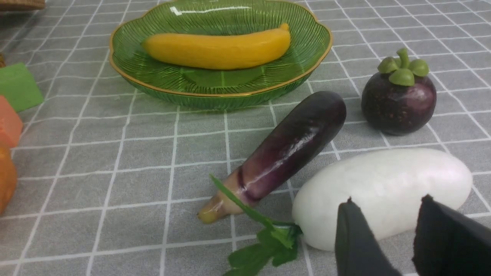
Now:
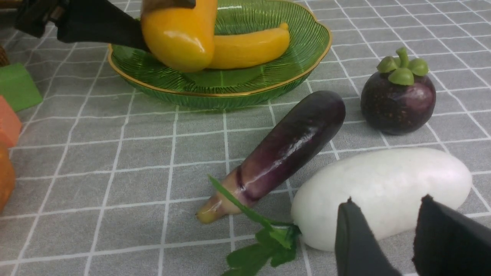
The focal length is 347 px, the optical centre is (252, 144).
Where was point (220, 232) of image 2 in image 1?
[221, 232]
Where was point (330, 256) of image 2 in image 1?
[331, 256]
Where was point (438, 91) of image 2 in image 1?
[438, 91]
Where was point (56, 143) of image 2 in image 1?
[58, 143]
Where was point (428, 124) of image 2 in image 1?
[428, 124]
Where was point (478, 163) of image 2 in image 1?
[479, 163]
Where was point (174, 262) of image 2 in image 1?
[176, 262]
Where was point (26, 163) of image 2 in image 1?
[28, 163]
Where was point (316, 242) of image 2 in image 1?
[317, 242]
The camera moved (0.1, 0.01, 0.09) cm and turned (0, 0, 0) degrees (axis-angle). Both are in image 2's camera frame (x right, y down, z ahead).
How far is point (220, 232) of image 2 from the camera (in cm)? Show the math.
In image 1: (221, 232)
Lens distortion: small
Without the rotation = (221, 232) rotated by (0, 0, 0) degrees = (221, 232)
Disparity in x = 221 - 220 = 1 px, too small to triangulate
Depth by eye ~ 25.3 cm
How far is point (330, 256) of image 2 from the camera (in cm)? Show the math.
In image 1: (331, 256)
Lens distortion: small
Without the rotation = (331, 256) rotated by (0, 0, 0) degrees = (331, 256)
Disparity in x = 331 - 330 = 1 px, too small to triangulate
Depth by eye ~ 23.6 cm
